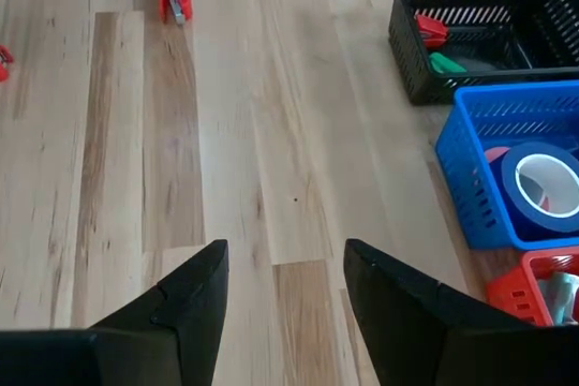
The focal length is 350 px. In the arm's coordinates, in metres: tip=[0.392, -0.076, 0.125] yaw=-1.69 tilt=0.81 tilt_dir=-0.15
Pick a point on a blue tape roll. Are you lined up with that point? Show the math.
Blue tape roll: pixel (544, 184)
Where the gripper would land, going straight down: (268, 310)
Error right in the picture ≈ 0.175 m
Error up in the picture ≈ 0.071 m
Picture right, in the arm's axes = (cos(yaw), sin(yaw)) = (cos(-1.69), sin(-1.69)) = (-0.119, -0.993)
Picture up, in the arm's axes = (-sin(yaw), cos(yaw)) = (0.993, -0.119)
Move = error right * picture right + error up * picture up = 0.175 * (-0.119, -0.993) + 0.071 * (0.993, -0.119) = (0.050, -0.182) m
Goal = tip + move = (0.392, -0.076) + (0.050, -0.182) = (0.442, -0.258) m
Length of the move = sqrt(0.050^2 + (-0.182)^2) = 0.189 m
Lined up (within 0.02 m)? 0.189 >= 0.02, so no
